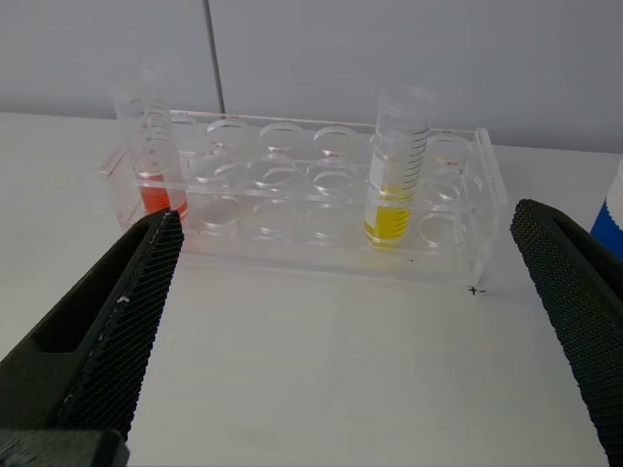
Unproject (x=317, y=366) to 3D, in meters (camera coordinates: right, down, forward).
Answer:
(0.003, 0.076, 0.251)

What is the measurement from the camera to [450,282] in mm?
293

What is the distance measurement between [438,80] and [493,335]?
234 mm

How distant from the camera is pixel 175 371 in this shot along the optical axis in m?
0.248

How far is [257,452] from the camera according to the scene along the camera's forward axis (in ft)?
0.713

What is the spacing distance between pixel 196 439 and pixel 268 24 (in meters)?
0.320

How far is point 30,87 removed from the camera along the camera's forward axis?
44.1 centimetres

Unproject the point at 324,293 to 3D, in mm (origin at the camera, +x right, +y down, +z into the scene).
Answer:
(8, 39, 287)

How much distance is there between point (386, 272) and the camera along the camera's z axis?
29.8cm

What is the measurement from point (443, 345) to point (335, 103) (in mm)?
252

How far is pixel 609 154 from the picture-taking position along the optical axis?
15.89 inches

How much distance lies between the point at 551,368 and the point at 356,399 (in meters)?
0.114

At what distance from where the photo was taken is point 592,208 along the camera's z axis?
0.349 metres

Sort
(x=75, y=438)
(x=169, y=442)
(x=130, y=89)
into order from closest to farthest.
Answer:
(x=75, y=438) → (x=169, y=442) → (x=130, y=89)

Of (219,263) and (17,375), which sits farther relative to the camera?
(219,263)

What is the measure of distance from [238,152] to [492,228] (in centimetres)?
16.4

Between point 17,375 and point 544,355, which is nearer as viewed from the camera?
point 17,375

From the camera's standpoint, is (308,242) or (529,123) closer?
(308,242)

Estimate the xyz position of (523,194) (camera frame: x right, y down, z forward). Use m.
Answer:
(0.174, -0.032, 0.361)

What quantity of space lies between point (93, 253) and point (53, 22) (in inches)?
9.05

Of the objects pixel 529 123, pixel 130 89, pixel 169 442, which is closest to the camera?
pixel 169 442

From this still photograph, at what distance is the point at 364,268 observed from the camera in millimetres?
300

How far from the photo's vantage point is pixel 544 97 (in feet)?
1.290
